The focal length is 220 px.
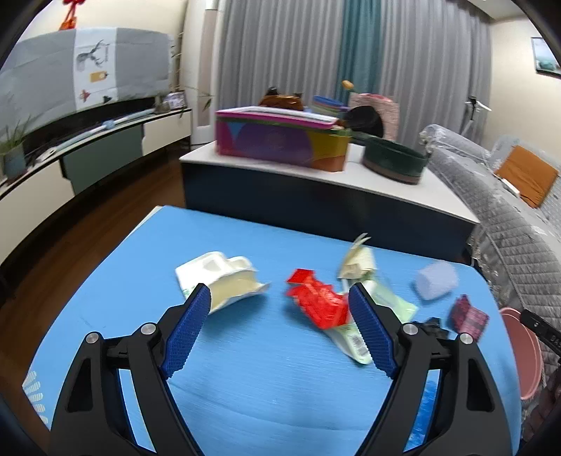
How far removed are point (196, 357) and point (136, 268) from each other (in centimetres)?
16.8

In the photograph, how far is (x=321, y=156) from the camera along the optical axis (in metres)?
0.342

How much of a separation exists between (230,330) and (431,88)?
8.101 ft

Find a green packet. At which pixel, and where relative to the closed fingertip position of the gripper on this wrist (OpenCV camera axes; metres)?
(400,306), offset (0.163, 0.071, 0.118)

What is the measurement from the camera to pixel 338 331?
8.38 inches

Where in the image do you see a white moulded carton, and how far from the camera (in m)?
(221, 277), 0.182 m

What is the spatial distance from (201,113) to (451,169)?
1985 millimetres

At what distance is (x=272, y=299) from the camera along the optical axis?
26.0 cm

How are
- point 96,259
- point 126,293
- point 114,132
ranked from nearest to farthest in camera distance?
1. point 126,293
2. point 96,259
3. point 114,132

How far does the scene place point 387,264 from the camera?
0.327 metres

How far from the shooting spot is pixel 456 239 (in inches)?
12.47

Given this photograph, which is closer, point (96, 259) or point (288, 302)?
point (288, 302)

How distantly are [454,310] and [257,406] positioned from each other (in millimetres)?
290

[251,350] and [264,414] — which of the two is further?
[251,350]

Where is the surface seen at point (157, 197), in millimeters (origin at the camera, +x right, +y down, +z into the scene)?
(-738, -187, 1130)

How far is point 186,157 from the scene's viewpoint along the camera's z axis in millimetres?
369

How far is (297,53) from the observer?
1.565 meters

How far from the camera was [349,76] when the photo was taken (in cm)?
157.7

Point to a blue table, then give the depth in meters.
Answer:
[245, 386], 0.167 meters

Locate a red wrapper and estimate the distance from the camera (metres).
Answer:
[316,298], 0.239 metres

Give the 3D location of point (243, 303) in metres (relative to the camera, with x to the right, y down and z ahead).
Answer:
(-0.045, 0.091, 0.249)

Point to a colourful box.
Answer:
(281, 140)
